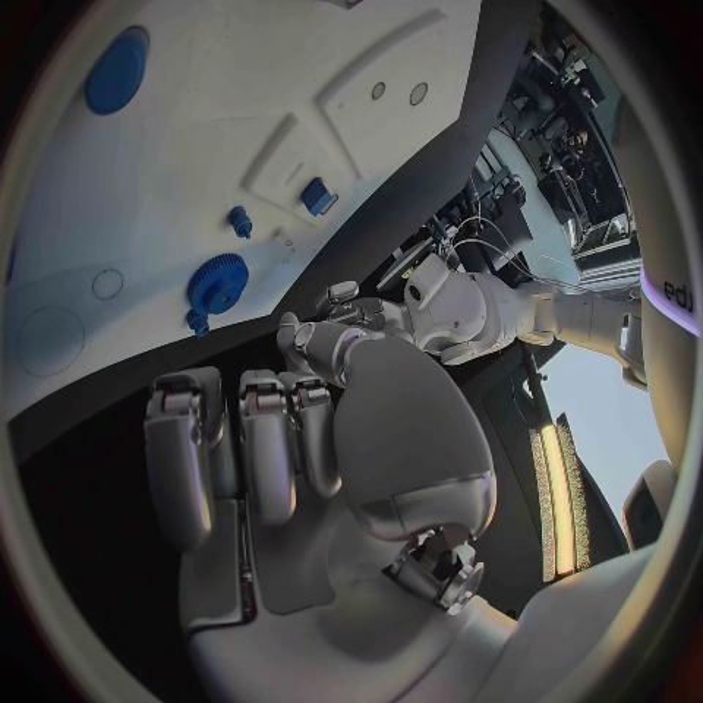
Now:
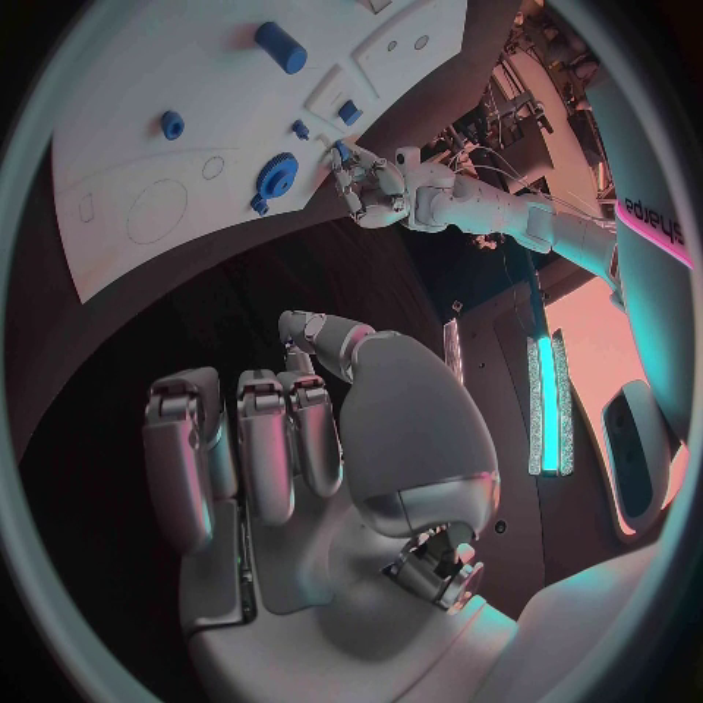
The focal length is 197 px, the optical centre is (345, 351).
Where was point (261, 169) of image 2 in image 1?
[190, 277]
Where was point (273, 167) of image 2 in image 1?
[208, 275]
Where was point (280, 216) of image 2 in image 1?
[238, 325]
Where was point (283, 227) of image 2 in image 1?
[245, 335]
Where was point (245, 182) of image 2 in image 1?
[169, 294]
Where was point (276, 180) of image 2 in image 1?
[212, 293]
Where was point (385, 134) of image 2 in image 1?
[368, 225]
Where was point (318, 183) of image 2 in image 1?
[285, 287]
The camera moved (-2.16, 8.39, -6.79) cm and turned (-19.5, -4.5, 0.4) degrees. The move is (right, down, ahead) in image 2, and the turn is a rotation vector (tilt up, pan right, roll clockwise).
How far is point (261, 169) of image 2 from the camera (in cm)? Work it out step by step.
In image 1: (190, 277)
Lens distortion: too large to triangulate
Depth: about 18.7 cm
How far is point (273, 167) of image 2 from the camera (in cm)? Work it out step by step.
In image 1: (208, 275)
Lens distortion: too large to triangulate
Depth: about 18.9 cm
